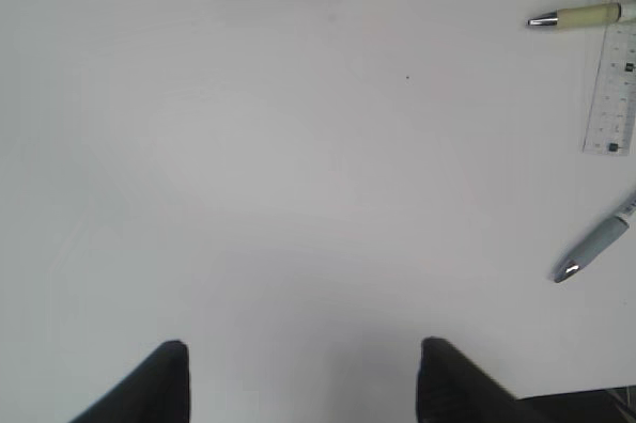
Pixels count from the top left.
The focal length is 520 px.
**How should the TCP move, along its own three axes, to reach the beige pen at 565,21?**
right by 16.7 cm, up by 8.1 cm, forward by 26.1 cm

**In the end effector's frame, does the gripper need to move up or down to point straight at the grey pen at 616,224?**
down

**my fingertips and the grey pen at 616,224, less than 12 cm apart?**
no

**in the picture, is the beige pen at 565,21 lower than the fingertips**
no

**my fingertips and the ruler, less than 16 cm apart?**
no

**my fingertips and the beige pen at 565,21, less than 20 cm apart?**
no

